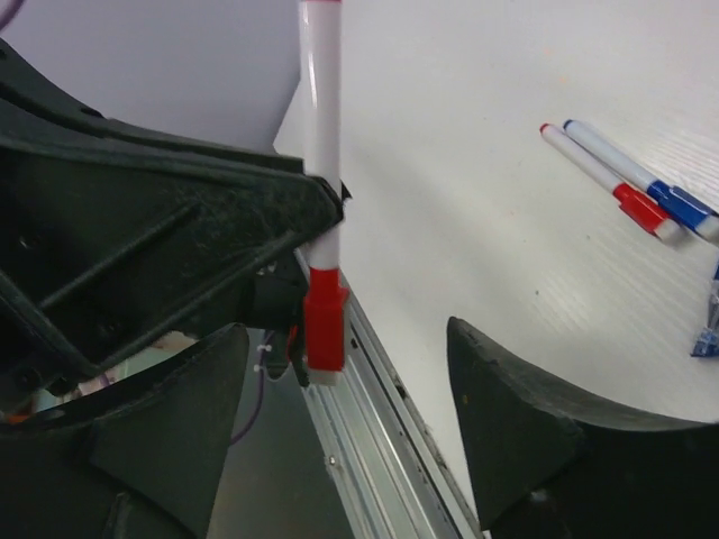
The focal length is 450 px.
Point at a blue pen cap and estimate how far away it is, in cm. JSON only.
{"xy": [688, 210], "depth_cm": 20.3}
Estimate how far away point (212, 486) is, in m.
0.11
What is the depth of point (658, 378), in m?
0.21
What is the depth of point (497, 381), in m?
0.09
